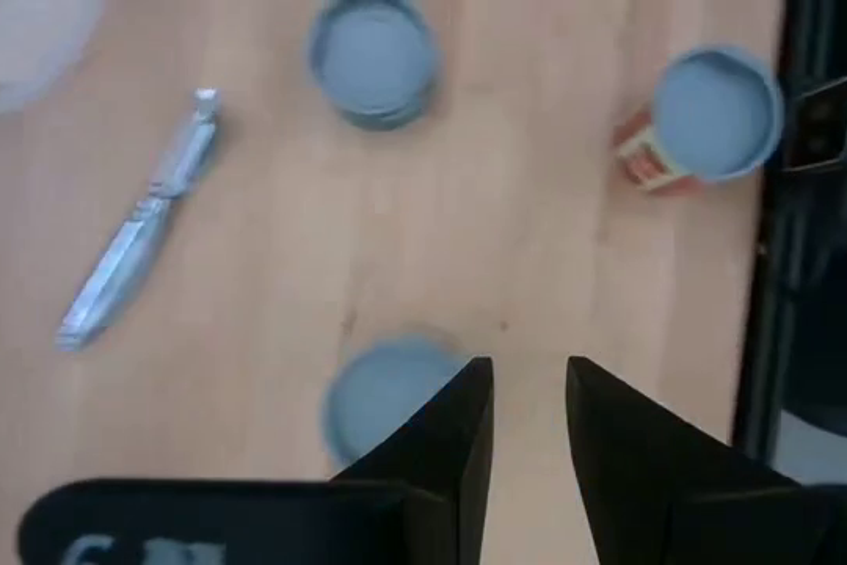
The alignment correction needed for the can at column 385, row 404 in the tool frame is 5.0 cm to the left and 6.2 cm down.
Depth-wise, along the approach, the can at column 385, row 404 lies in front of the fingers by 8.5 cm.
